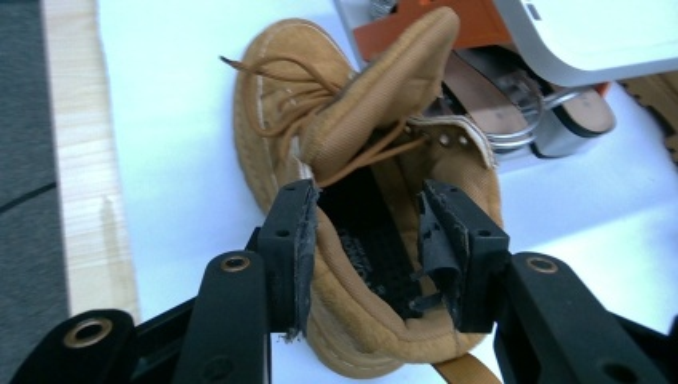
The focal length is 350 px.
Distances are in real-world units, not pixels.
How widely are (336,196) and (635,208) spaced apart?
1.120 feet

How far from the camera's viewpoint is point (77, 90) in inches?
11.73

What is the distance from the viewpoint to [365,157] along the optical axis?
19.2 centimetres

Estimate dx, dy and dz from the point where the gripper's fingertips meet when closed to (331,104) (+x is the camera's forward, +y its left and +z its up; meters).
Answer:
(0.023, 0.012, 0.042)

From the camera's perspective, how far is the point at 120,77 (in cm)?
29.7

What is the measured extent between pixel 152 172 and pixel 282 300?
24.4 centimetres

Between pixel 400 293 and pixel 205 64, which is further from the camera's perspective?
pixel 205 64

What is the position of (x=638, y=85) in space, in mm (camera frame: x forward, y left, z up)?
(412, -359, 128)

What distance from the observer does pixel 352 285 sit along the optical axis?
0.135 m

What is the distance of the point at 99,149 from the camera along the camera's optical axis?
0.285 meters

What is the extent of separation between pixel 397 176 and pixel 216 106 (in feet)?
0.566

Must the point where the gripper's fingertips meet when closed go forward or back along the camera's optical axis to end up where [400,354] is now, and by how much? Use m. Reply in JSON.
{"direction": "forward", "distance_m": 0.020}

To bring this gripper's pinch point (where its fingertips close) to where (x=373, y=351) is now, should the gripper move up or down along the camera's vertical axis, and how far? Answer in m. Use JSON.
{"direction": "down", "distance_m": 0.054}

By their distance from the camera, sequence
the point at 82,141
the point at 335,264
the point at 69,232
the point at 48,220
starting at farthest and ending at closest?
the point at 48,220
the point at 82,141
the point at 69,232
the point at 335,264

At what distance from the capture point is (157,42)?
31.4cm

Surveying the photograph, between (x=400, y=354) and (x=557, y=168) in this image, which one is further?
(x=557, y=168)

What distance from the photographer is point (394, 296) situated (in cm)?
22.6

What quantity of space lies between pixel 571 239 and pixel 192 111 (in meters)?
0.375

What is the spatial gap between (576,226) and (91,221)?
43.6 centimetres

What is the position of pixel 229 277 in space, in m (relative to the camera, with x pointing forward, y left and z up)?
(0.067, 0.021, -0.016)

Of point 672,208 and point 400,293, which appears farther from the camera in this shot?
point 672,208

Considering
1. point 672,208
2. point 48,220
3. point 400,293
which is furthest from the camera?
point 48,220

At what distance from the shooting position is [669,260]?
1.170 ft

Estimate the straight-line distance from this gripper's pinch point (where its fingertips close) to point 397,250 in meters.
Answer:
0.132

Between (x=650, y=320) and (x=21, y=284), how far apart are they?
107.3 centimetres

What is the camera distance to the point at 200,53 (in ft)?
1.044

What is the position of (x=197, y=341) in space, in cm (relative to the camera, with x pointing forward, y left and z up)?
(5.2, 2.1, -2.2)
